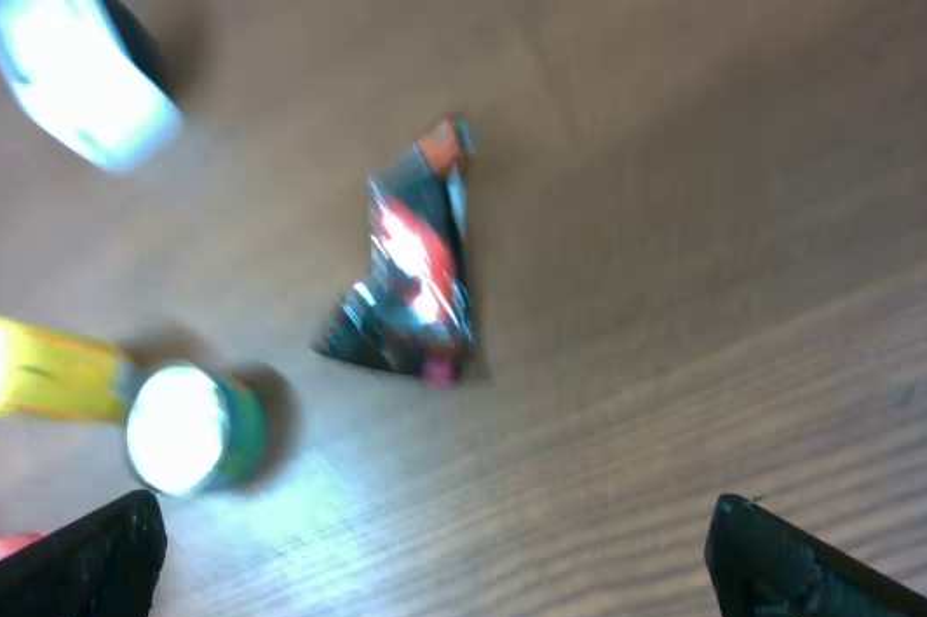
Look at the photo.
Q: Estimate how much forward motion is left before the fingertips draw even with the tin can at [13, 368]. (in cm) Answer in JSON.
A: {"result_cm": 20.1}
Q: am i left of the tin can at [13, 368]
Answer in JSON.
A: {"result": false}
